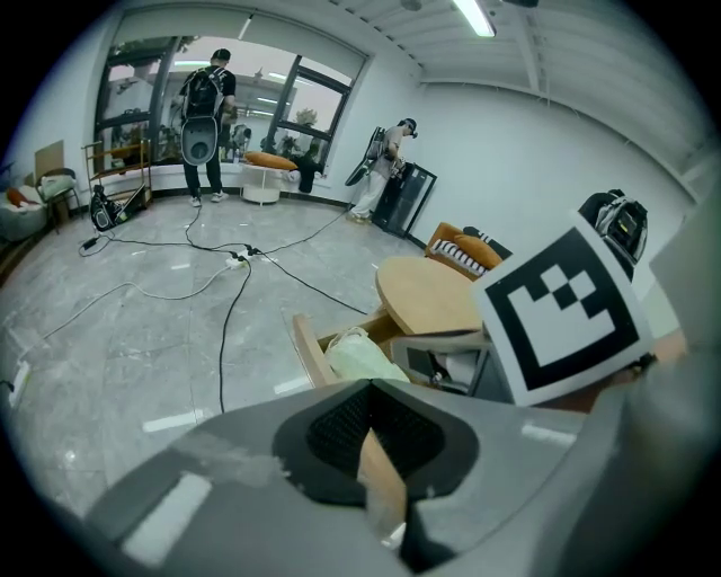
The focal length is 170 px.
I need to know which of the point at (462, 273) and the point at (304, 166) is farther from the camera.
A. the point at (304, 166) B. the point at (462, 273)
A.

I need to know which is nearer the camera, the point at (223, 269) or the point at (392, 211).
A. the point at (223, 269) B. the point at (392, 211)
A.

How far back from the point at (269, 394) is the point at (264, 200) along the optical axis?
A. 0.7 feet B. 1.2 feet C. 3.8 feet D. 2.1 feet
C.

